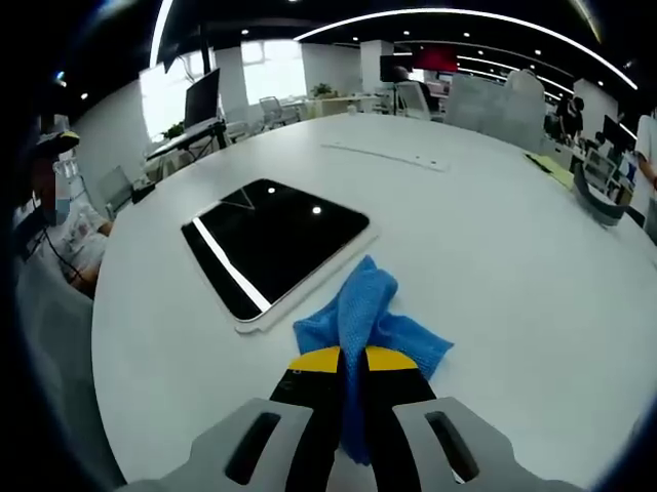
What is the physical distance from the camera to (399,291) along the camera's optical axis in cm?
15.7

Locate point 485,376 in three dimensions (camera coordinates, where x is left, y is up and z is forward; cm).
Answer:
(-9.0, -7.9, 9.8)

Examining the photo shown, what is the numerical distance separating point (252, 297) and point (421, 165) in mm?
339

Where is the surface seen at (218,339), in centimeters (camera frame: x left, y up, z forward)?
(9.3, -6.6, 13.3)

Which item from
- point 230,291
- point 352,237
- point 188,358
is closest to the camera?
point 188,358

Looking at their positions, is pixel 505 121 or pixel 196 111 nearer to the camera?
pixel 505 121

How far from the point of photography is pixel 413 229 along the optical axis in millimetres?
210

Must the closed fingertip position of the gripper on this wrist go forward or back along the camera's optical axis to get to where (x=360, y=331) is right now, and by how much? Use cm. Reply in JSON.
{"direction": "back", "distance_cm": 1.9}

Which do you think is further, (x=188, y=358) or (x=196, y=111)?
(x=196, y=111)

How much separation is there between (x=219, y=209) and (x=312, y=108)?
393.9 centimetres

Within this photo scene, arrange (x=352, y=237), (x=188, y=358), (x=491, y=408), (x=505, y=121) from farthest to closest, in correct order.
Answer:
(x=505, y=121) → (x=352, y=237) → (x=188, y=358) → (x=491, y=408)

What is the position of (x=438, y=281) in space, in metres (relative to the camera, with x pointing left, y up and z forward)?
(-0.077, -0.023, 0.160)

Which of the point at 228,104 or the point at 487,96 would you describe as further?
the point at 228,104

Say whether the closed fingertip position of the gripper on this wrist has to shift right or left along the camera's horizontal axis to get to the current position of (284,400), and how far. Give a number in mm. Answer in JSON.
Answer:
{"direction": "left", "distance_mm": 31}

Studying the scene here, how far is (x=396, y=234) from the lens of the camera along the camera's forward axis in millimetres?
206

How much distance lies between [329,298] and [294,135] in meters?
0.635

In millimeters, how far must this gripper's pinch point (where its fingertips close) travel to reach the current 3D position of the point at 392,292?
37

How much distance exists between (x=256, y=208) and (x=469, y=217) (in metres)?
0.262

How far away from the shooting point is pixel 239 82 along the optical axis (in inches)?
125.03

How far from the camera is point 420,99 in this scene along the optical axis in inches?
59.18

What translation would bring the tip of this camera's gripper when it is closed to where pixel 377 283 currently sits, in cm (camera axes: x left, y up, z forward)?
(-1.0, 3.6, 0.6)

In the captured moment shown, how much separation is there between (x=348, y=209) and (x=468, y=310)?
0.159 metres

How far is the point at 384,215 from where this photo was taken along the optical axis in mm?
232

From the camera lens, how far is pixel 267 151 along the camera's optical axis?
500 mm

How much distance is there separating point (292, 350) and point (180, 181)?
59.1cm

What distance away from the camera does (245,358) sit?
0.123 m

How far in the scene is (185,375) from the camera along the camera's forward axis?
10.8 centimetres
